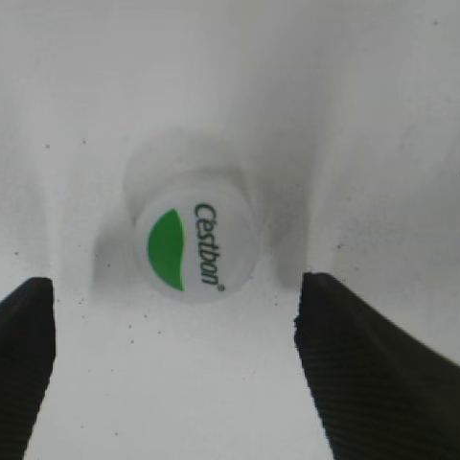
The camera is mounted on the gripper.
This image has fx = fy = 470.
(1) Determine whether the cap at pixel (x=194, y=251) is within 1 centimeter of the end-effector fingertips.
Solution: no
